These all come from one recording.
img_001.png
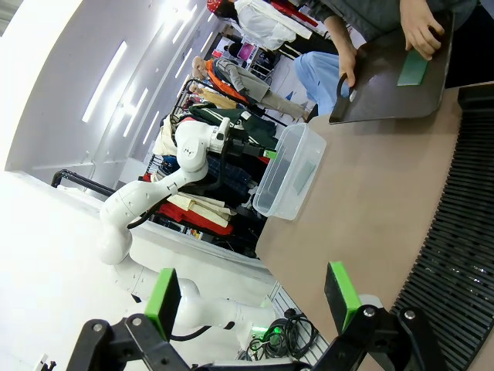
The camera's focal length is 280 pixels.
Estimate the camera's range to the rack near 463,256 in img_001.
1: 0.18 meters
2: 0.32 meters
2
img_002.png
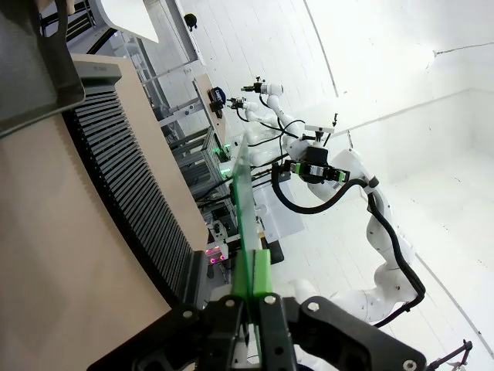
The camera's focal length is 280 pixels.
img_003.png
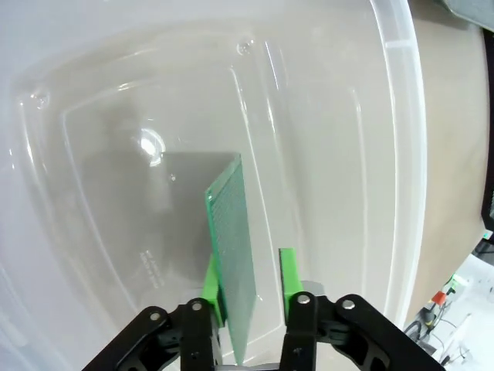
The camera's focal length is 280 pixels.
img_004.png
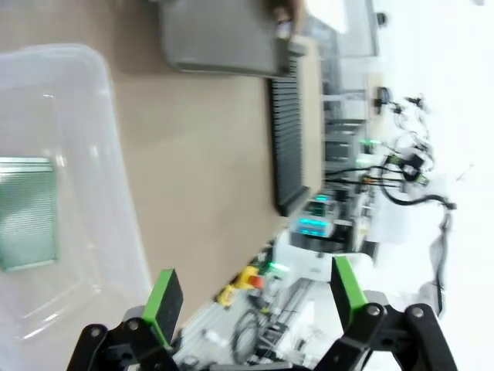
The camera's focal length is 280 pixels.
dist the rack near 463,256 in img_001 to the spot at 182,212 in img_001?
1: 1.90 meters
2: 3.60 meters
1
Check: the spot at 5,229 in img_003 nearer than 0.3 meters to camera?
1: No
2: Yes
2
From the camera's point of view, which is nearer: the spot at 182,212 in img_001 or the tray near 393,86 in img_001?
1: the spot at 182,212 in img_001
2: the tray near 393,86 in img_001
2
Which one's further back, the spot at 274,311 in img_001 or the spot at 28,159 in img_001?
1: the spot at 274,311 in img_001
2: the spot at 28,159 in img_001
2
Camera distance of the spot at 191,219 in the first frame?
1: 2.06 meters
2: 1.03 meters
1
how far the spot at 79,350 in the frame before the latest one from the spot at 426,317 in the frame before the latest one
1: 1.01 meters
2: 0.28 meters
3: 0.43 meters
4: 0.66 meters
1
